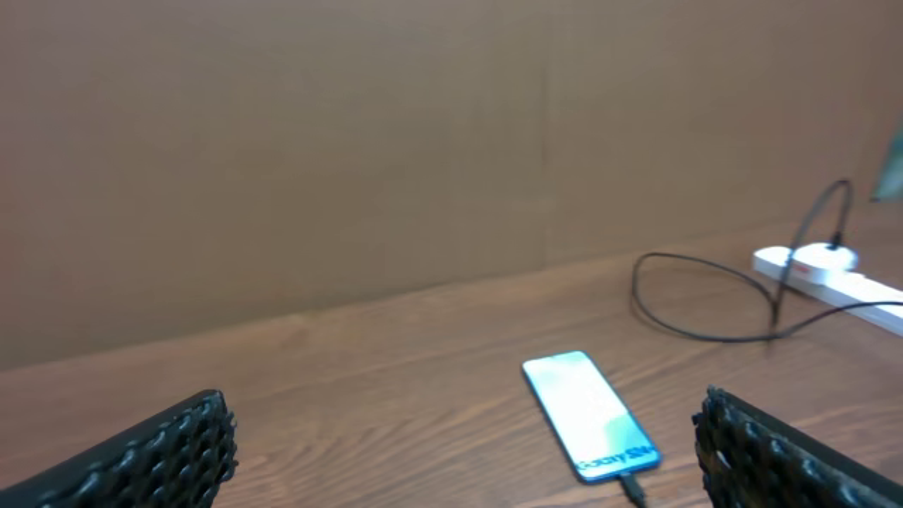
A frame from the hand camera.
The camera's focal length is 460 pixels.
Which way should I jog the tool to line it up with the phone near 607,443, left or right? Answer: The lateral correction needed for the phone near 607,443 is to the right.
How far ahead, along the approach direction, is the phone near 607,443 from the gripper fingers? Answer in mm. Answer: The phone near 607,443 lies ahead of the gripper tips, along the gripper axis, by 219 millimeters.
